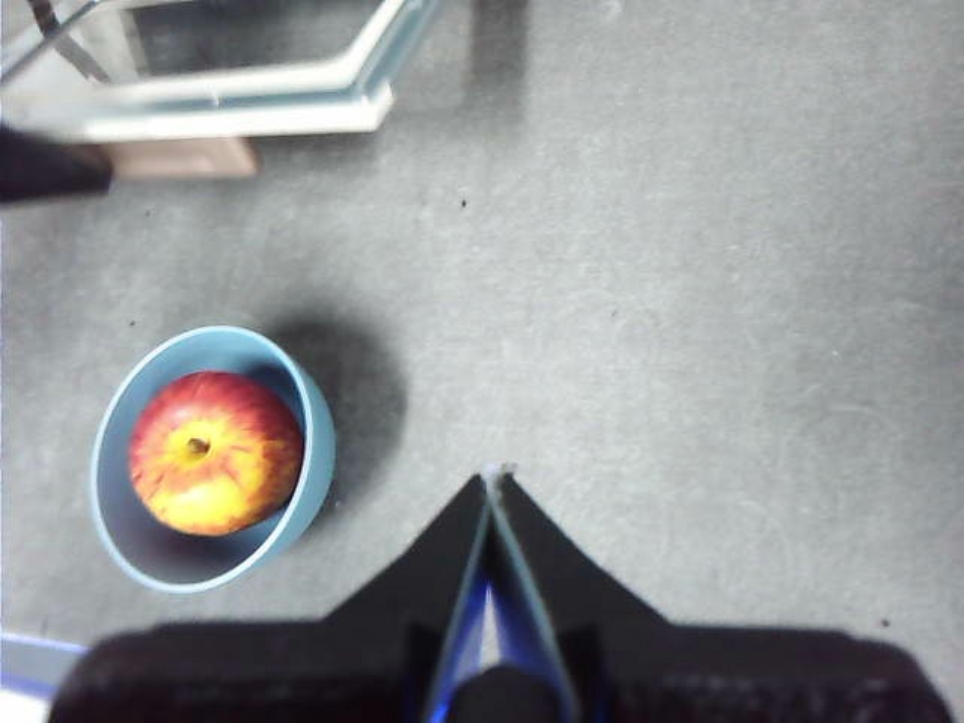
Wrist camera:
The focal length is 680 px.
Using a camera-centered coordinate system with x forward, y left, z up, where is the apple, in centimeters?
[30.6, 12.5, -3.8]
